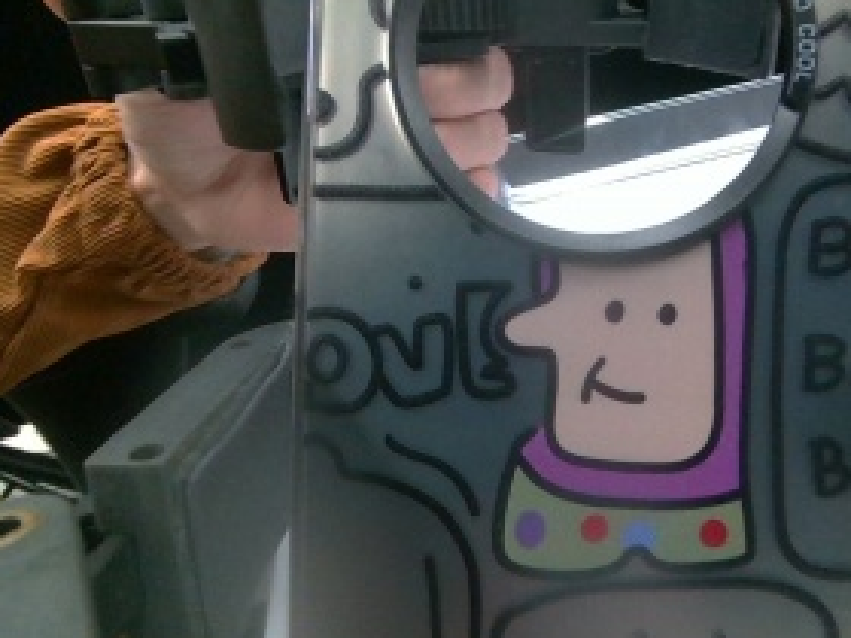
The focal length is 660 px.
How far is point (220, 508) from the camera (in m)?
0.07
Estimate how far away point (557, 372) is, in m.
0.08
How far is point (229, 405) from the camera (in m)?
0.07
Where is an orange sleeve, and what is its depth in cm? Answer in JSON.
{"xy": [31, 265], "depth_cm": 24.2}
